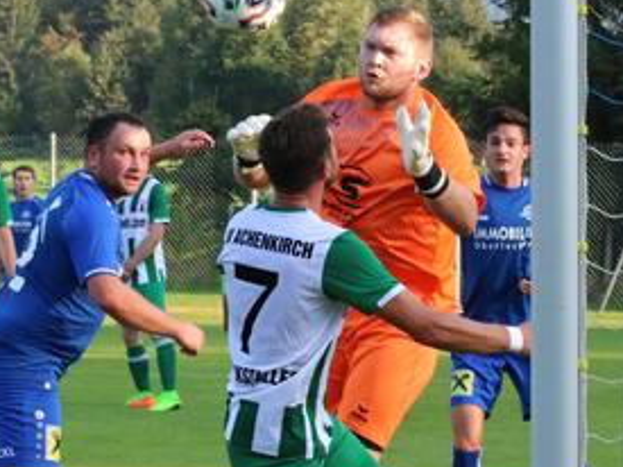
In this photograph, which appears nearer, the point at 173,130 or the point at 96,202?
the point at 96,202

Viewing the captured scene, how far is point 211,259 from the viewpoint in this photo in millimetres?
36291

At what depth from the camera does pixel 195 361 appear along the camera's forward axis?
73.4 ft

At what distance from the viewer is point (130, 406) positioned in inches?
675

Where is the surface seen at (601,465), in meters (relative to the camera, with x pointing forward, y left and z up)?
(13.86, -1.83, -1.47)

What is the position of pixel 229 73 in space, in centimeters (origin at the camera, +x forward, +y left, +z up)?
(6594, 246, 482)

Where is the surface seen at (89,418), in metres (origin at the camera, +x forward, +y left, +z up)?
(16.25, 1.66, -1.38)

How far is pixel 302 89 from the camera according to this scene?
214ft

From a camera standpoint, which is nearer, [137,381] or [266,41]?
[137,381]

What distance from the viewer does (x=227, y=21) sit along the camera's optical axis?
10.7 meters

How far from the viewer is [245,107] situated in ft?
218

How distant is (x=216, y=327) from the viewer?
91.2 feet

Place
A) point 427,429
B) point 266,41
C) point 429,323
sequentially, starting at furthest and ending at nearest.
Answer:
point 266,41 → point 427,429 → point 429,323

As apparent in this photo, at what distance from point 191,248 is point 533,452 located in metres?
30.6

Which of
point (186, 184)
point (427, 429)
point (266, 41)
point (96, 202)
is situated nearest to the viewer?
point (96, 202)

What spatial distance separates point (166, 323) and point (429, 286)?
123 cm

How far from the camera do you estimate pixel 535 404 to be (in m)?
5.71

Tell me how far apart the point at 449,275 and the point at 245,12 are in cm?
302

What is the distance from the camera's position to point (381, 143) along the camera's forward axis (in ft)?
26.0

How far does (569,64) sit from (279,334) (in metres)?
1.37

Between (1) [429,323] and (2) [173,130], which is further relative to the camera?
(2) [173,130]

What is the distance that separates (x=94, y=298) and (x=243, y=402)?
1080 millimetres

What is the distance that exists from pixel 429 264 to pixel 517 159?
274cm
